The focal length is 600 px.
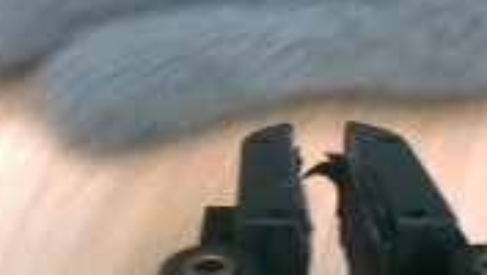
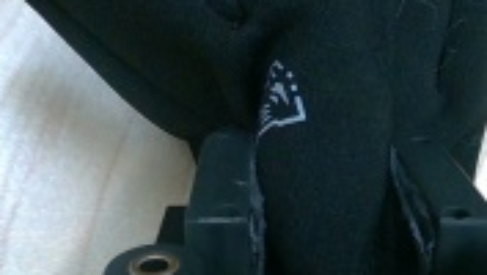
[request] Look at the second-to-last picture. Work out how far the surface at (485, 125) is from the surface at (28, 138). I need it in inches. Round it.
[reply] 5
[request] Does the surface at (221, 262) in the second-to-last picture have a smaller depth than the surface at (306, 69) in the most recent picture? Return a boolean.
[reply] True
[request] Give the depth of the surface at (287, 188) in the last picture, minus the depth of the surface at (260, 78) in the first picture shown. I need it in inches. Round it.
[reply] -2
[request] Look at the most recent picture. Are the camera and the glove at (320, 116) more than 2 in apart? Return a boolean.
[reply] True
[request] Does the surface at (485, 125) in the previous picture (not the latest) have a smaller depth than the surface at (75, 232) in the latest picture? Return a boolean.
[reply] False
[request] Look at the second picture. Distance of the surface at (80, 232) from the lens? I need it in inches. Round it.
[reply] 5
